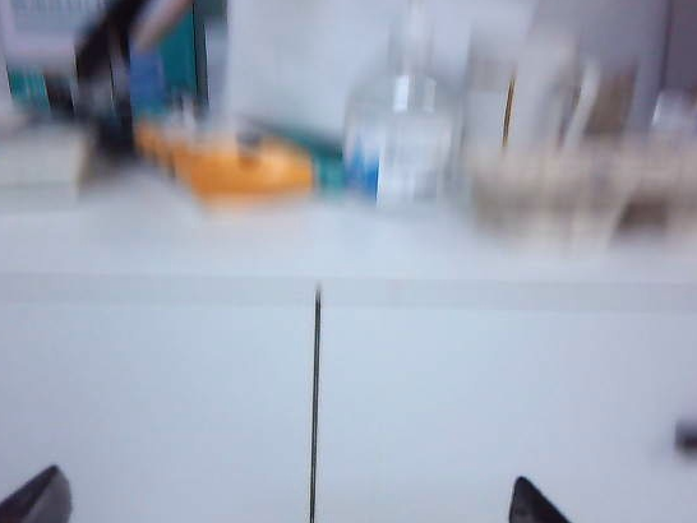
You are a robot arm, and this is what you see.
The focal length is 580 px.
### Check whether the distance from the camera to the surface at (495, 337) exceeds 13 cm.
yes

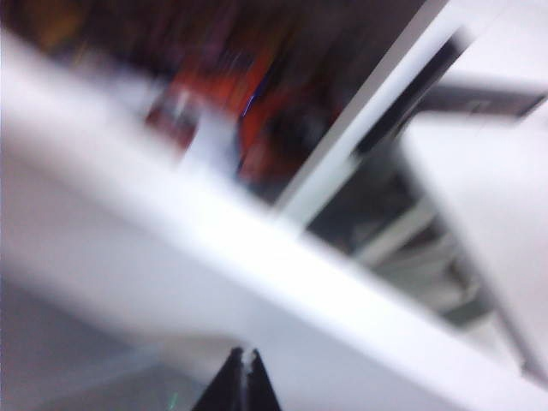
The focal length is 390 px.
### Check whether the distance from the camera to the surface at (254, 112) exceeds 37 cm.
yes

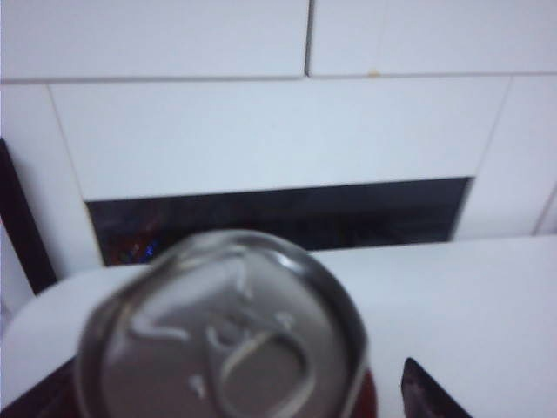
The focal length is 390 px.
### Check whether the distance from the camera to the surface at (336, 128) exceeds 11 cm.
yes

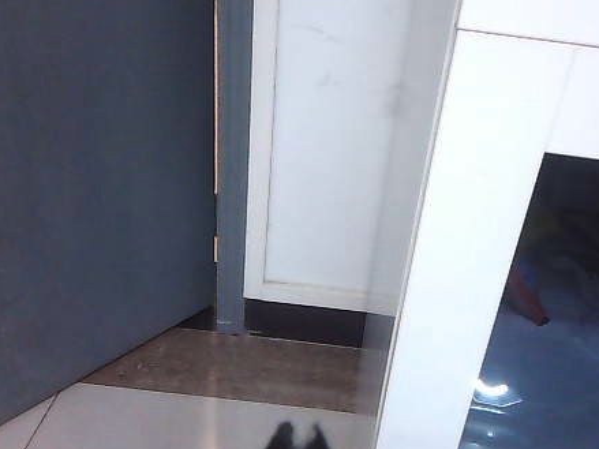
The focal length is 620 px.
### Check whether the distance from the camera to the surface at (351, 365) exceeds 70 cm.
yes

